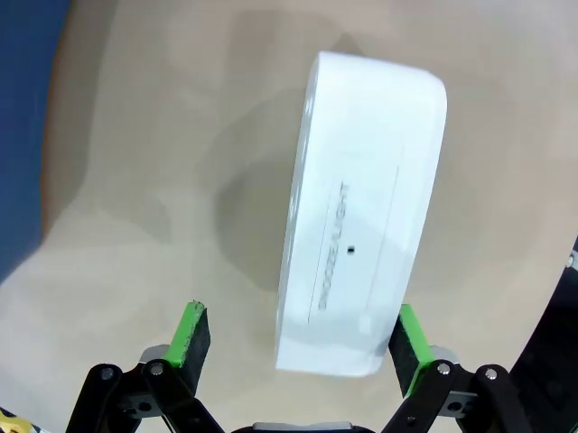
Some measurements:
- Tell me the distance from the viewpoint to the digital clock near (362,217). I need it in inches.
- about 4.3 in
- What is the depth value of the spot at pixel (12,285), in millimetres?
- about 192 mm
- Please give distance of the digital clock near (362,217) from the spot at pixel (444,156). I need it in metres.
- about 0.101 m
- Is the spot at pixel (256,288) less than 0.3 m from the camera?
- yes
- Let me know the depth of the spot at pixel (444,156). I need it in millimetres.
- about 176 mm
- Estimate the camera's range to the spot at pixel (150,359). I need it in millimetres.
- about 105 mm
